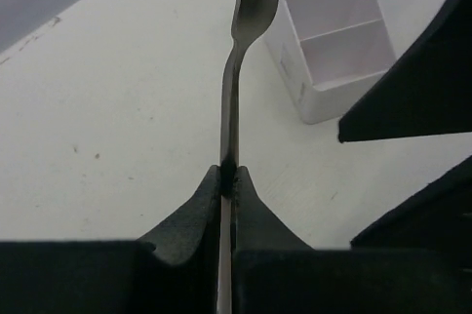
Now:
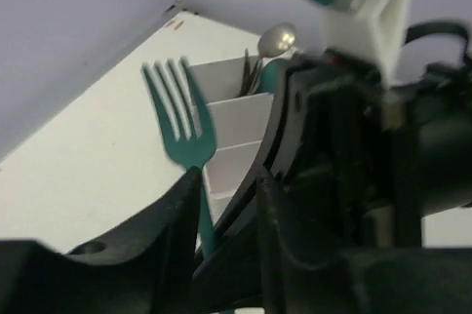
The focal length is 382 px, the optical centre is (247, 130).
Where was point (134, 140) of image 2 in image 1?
[195, 12]
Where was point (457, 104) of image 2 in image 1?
out of view
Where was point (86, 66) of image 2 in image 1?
out of view
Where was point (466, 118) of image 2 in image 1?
out of view
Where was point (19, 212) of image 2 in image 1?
[74, 63]
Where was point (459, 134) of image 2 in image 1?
out of view
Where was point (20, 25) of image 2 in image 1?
out of view
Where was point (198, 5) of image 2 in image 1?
out of view
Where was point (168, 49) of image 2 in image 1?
out of view
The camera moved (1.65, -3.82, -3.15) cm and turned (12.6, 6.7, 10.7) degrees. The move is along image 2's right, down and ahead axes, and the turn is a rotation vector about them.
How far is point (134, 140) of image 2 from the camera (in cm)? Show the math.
Same point in image 1: (195, 12)
Lens distortion: small
Corrected for the turn = (195, 12) rotated by (-12.6, -6.7, -10.7) degrees = (138, 113)
Disparity in y = 113 - 140 = -27 px
Pixels from centre = 113 - 130 = -17 px
Depth = (focal length * move down - pixels from centre * move ahead) / disparity = (382 * (-3.82) - (-17) * (-3.15)) / (-27) = (-1459.24 - 53.55) / (-27) = -1512.79 / (-27) = 56.0 cm
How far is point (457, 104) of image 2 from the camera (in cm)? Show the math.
Same point in image 1: out of view, so can't triangulate
Estimated depth ~ 15.3 cm
